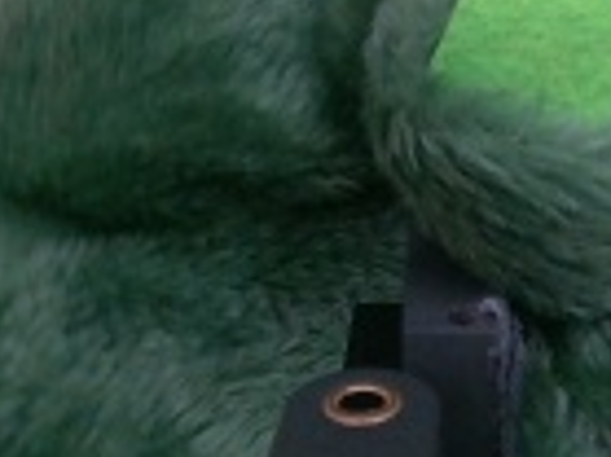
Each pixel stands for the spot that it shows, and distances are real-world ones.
I'm wondering how far the spot at column 156, row 76 is from the spot at column 542, row 142.
4.3 cm
What's the z-distance of the spot at column 125, row 199 from the camera?
10.7 cm
Compute the depth of the spot at column 120, row 265 in camera coordinates.
10.7 cm
Figure out whether the spot at column 441, row 257 or the spot at column 46, row 252 is nearer the camera.
The spot at column 441, row 257
Okay, the spot at column 191, row 186 versus the spot at column 542, row 142: which one's closer to the camera?
The spot at column 542, row 142
